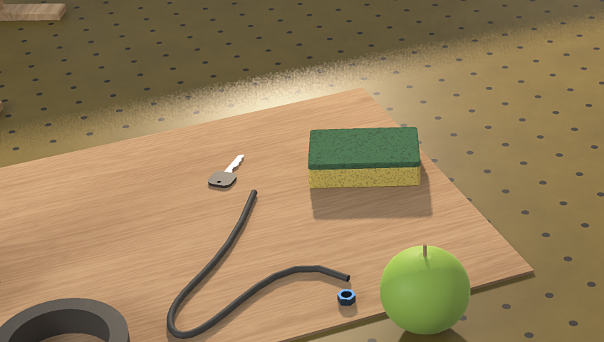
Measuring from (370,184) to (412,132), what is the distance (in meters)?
0.071

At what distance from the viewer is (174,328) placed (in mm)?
882

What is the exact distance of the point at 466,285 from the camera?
847mm

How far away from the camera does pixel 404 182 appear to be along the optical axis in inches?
41.11

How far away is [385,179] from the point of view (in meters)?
1.043

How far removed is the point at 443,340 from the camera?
2.843 ft

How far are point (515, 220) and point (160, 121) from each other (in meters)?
0.394

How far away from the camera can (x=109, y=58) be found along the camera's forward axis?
4.347ft

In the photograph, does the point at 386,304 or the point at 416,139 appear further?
the point at 416,139

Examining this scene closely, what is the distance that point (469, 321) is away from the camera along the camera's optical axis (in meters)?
0.883

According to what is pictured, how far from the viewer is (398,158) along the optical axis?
3.411ft

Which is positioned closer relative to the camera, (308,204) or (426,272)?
(426,272)

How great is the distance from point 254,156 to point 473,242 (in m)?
0.249

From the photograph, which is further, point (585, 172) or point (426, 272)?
point (585, 172)

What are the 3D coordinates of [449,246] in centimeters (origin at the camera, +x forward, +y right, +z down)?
(96.4, 12.4, 6.4)

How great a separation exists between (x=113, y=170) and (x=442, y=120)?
0.332 m

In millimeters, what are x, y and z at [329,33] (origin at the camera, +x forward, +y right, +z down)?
(1348, 32, -161)

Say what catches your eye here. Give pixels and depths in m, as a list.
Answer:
- nut [346, 297]: 0.913 m
